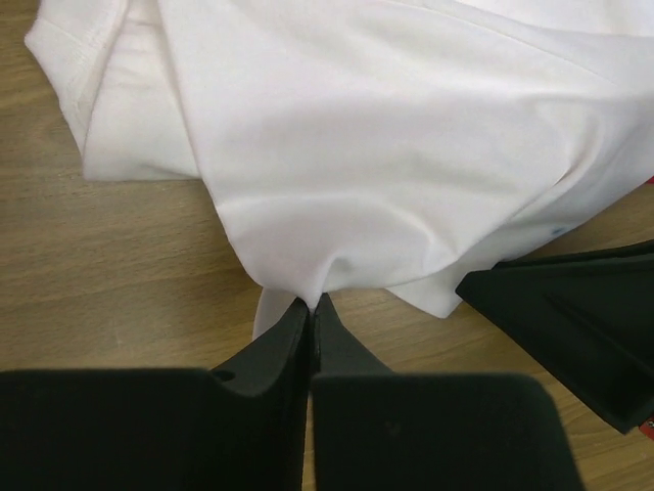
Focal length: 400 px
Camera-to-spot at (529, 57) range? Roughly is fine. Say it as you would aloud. Seven inches.
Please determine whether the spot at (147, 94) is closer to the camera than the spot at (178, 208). Yep.
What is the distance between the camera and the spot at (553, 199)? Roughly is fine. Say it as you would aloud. Seven inches.
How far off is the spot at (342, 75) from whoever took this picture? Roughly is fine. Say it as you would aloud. Six inches.
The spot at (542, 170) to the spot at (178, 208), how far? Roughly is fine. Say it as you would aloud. Six inches.
